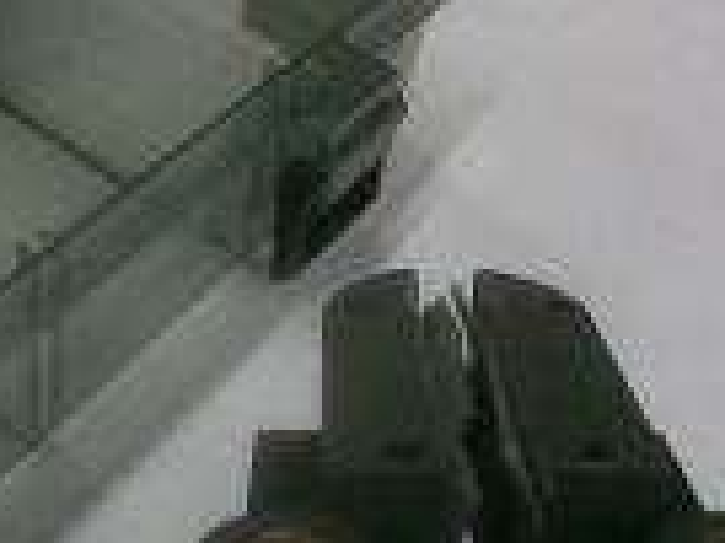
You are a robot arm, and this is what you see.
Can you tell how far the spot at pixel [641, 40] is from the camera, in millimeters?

263 millimeters.

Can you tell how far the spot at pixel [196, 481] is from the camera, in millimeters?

164 millimeters.

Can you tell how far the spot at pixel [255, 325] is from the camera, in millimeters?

185 millimeters.

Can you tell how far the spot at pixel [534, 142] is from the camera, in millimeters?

230 millimeters.

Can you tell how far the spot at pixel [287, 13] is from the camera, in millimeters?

219 millimeters.

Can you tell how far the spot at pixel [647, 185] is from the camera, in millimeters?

229 millimeters.

